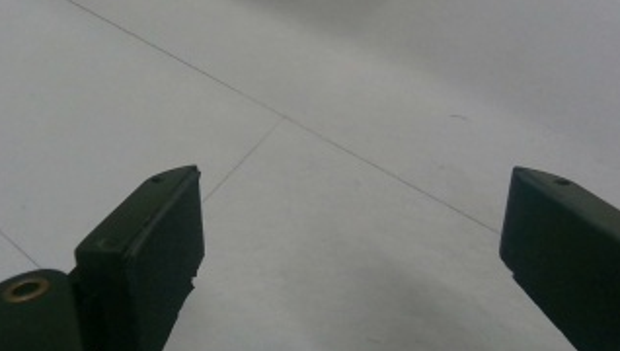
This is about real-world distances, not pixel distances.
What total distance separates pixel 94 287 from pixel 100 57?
0.147m

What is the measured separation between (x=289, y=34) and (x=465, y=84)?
3.20 inches

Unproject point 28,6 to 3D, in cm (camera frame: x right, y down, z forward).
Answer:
(-13.6, -8.1, 20.3)

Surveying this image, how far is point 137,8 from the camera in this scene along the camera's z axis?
0.203 metres

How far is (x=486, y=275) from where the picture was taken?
0.133 metres

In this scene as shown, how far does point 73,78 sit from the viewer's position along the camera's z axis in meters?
0.177

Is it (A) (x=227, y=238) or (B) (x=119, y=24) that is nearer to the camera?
(A) (x=227, y=238)

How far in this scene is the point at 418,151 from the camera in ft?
0.523

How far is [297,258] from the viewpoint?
136 mm

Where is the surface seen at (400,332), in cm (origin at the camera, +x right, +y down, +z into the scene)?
(2.6, 4.6, 12.3)

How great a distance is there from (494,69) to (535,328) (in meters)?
0.110

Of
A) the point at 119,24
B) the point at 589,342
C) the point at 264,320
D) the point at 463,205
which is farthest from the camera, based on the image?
the point at 119,24

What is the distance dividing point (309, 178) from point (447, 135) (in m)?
0.057

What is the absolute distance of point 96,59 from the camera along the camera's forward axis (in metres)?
0.184

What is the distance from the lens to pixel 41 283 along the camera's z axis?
0.217ft

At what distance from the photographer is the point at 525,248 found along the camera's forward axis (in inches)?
3.13

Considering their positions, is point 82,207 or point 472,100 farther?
point 472,100

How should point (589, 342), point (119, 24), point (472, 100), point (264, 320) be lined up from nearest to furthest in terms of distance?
point (589, 342) → point (264, 320) → point (472, 100) → point (119, 24)

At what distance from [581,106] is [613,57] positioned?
39 millimetres

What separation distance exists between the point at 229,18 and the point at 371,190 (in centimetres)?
11.2

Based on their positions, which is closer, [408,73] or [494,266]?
[494,266]

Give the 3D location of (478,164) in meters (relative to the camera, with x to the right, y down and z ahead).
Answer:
(0.063, -0.004, 0.157)

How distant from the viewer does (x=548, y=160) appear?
0.158 metres
